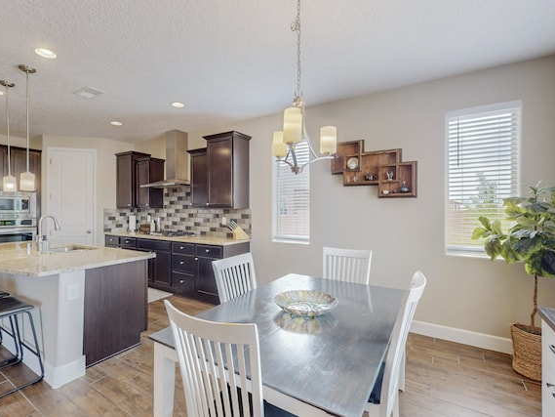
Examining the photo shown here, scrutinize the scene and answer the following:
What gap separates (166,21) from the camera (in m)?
1.95

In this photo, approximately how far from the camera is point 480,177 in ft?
8.87

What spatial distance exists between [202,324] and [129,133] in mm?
5038

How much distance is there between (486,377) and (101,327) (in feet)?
10.4

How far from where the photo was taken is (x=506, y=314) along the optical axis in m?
2.56

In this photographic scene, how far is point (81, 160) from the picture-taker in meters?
5.10

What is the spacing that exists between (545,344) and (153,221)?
18.4 feet

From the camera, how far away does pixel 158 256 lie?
4.47 m

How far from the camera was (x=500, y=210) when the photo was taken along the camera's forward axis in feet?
8.58

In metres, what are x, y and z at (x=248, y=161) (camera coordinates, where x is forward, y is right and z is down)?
(4.17, -0.45, -0.71)

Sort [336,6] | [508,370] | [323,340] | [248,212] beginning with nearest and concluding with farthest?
1. [323,340]
2. [336,6]
3. [508,370]
4. [248,212]

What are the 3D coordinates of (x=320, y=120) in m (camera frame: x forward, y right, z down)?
(3.55, 0.55, -1.14)

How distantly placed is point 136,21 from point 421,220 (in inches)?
122

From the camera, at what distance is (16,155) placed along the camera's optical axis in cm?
472

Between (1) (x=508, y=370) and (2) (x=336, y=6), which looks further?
(1) (x=508, y=370)

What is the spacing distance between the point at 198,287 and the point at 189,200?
66.1 inches

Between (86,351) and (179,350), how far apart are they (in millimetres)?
1828

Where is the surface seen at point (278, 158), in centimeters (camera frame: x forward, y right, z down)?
(198, 1, -36)

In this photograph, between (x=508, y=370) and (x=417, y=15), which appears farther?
(x=508, y=370)

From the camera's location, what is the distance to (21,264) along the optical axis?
210cm

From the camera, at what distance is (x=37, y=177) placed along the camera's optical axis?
4885 millimetres

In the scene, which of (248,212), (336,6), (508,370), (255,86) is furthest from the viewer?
(248,212)

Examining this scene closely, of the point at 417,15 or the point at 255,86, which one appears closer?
the point at 417,15
